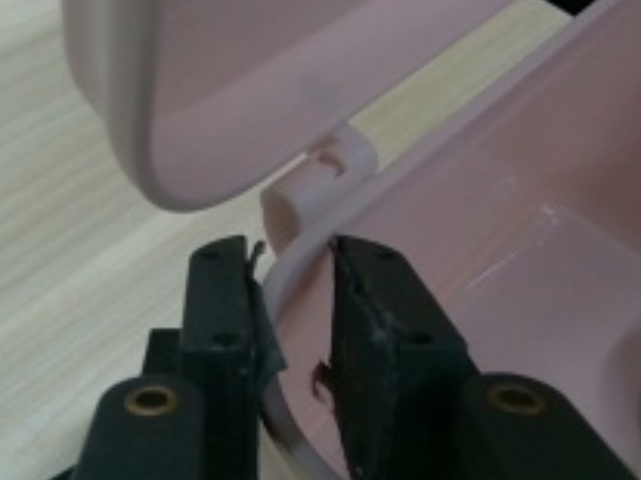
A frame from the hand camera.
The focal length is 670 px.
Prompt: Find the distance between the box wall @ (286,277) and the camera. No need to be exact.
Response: The depth is 4 in.

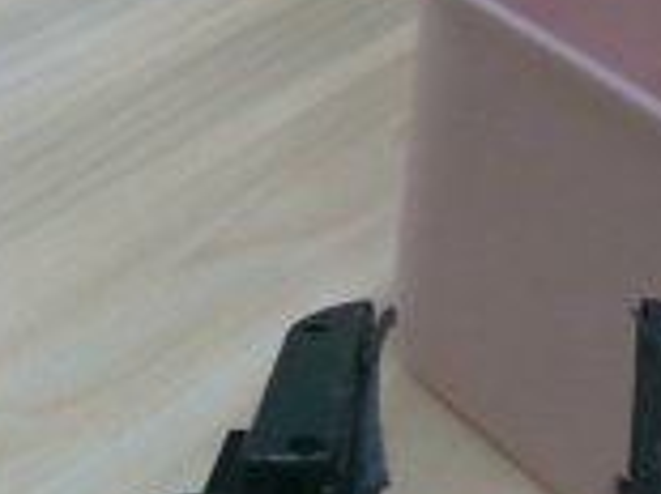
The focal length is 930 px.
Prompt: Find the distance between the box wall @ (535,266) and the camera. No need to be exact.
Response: The depth is 7 in.

